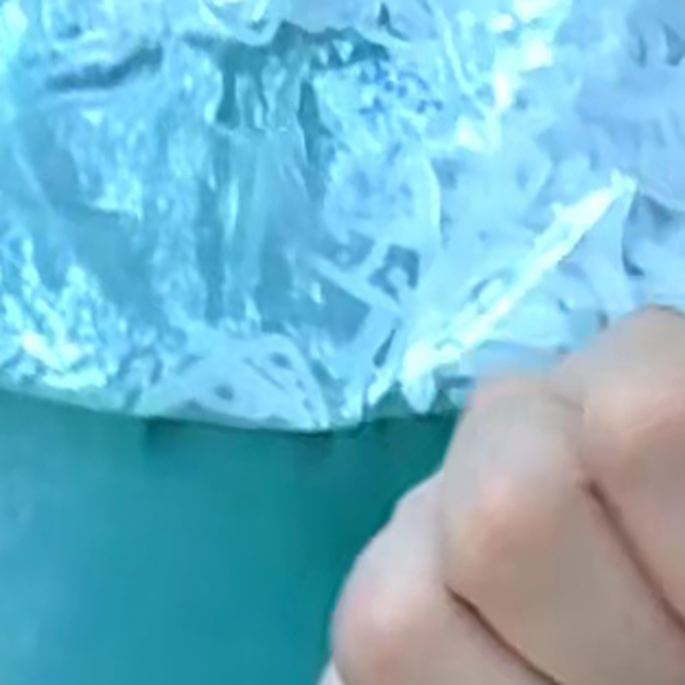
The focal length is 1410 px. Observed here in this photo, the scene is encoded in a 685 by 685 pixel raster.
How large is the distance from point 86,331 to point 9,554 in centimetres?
7.2

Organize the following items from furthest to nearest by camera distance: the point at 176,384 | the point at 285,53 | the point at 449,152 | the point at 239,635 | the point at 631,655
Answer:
the point at 285,53 > the point at 449,152 > the point at 176,384 > the point at 239,635 > the point at 631,655

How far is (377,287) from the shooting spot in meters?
0.42

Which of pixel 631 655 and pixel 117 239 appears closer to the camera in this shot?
pixel 631 655

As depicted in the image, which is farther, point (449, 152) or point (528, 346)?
point (449, 152)

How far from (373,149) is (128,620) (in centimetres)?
17.2

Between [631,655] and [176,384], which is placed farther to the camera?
[176,384]

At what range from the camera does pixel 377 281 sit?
1.380ft

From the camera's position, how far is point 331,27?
0.50 metres

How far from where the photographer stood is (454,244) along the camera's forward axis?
16.74 inches

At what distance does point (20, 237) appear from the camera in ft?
1.36

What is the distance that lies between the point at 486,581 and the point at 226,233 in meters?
0.27

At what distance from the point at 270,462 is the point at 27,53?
0.565 ft

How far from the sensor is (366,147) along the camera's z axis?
1.455ft

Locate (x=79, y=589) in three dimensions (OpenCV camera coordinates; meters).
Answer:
(-0.065, 0.061, 0.351)

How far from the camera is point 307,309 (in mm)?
411

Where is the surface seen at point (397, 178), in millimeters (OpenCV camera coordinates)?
(17, -52, 442)

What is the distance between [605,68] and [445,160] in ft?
0.24

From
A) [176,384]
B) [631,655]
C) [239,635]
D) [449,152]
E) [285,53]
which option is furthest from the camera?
[285,53]

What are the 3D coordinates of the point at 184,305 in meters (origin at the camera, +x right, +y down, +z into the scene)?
(-0.046, -0.011, 0.410)

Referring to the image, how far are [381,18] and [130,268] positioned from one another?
0.470 ft

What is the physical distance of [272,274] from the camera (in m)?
0.42

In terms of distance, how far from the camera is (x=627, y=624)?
177mm
